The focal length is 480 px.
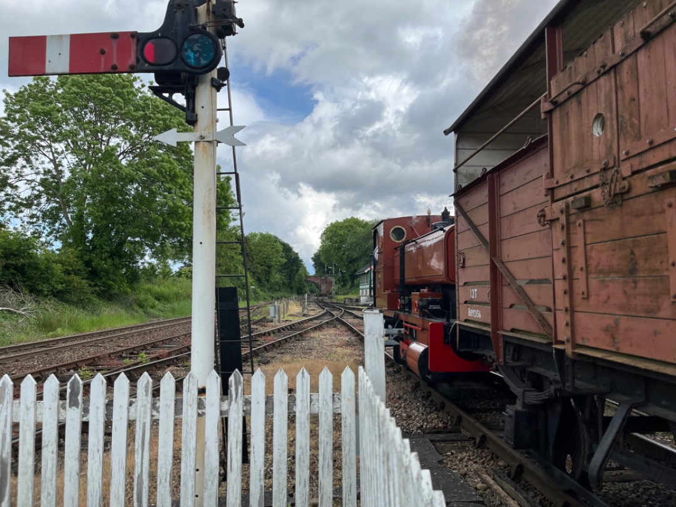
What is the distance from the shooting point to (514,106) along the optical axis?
5559 mm

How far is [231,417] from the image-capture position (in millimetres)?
3047

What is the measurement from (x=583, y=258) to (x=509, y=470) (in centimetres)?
249

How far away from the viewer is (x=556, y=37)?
3.41m

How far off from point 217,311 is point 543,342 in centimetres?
270

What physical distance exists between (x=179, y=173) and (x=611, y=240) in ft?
76.8

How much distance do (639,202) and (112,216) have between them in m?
23.1

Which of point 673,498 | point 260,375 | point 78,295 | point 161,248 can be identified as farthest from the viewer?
point 161,248

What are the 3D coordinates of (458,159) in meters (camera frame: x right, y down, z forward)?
(1.50, -1.18, 6.00)

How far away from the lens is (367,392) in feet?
8.99

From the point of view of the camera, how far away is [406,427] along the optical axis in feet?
19.8

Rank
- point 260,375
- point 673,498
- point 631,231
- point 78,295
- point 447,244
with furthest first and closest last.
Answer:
point 78,295 > point 447,244 > point 673,498 > point 260,375 > point 631,231

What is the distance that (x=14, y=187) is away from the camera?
73.2 ft

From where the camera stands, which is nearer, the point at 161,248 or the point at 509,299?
the point at 509,299

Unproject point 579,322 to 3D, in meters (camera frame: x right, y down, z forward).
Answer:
(1.48, 0.42, 2.95)

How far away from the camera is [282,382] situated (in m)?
3.08

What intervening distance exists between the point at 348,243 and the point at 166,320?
56993 millimetres

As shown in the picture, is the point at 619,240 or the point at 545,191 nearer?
the point at 619,240

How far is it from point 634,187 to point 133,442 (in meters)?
5.22

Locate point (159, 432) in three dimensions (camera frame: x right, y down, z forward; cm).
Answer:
(-110, 110, 297)

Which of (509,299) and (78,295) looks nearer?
(509,299)

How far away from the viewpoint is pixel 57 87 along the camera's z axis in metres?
22.0

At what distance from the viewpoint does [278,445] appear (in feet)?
10.1
